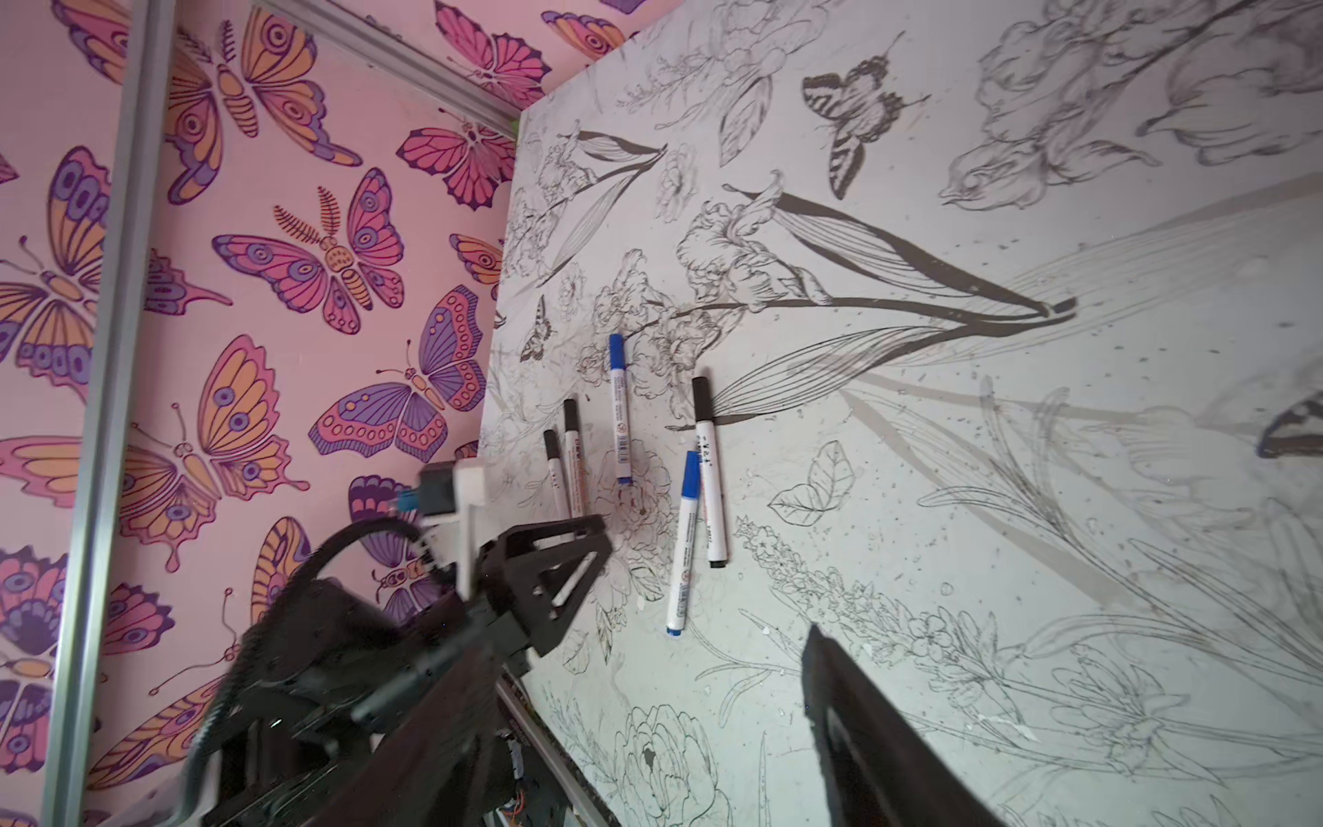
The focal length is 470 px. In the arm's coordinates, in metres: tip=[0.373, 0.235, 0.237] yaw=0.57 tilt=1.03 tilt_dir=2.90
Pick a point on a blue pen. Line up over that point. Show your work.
Blue pen: pixel (617, 340)
Going straight down, the gripper lands at: (966, 568)
Error right in the image: about -0.269 m
Error up in the image: about 0.179 m
Image right, in the arm's axes = (cos(yaw), sin(yaw)) = (cos(0.57), sin(0.57)) = (0.842, 0.540)
Image up, in the arm's axes = (-sin(yaw), cos(yaw)) = (-0.540, 0.842)
Move = error right * image right + error up * image up = -0.269 * (0.842, 0.540) + 0.179 * (-0.540, 0.842) = (-0.323, 0.005) m
Goal = tip + move = (0.373, 0.235) + (-0.323, 0.005) = (0.050, 0.240) m
Distance to move = sqrt((-0.323)^2 + 0.005^2) = 0.323 m
Lined up before moving (within 0.02 m)? 0.323 >= 0.02, so no
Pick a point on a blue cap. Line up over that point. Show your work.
Blue cap: pixel (691, 460)
Going straight down, the gripper lands at: (966, 568)
Error right in the image: about -0.179 m
Error up in the image: about 0.063 m
Image right, in the arm's axes = (cos(yaw), sin(yaw)) = (cos(0.57), sin(0.57)) = (0.842, 0.540)
Image up, in the arm's axes = (-sin(yaw), cos(yaw)) = (-0.540, 0.842)
Move = error right * image right + error up * image up = -0.179 * (0.842, 0.540) + 0.063 * (-0.540, 0.842) = (-0.185, -0.044) m
Goal = tip + move = (0.373, 0.235) + (-0.185, -0.044) = (0.188, 0.191) m
Distance to move = sqrt((-0.185)^2 + (-0.044)^2) = 0.190 m
Lined up before moving (within 0.02 m)? 0.190 >= 0.02, so no
